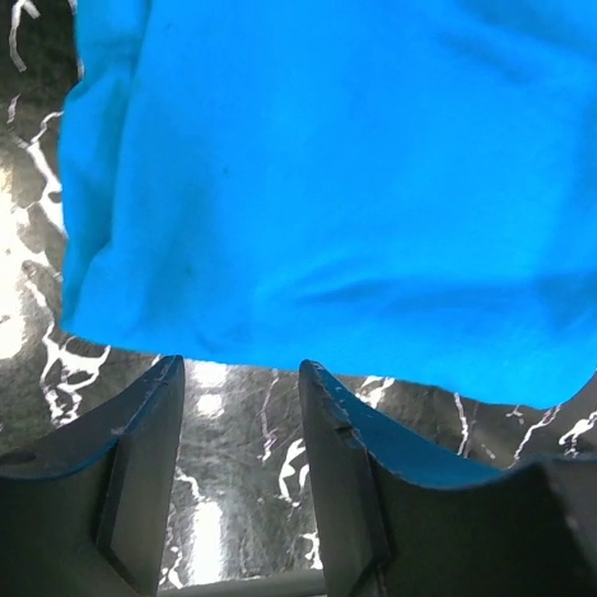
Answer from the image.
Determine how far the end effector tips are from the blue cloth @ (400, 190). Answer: Around 9.9 centimeters
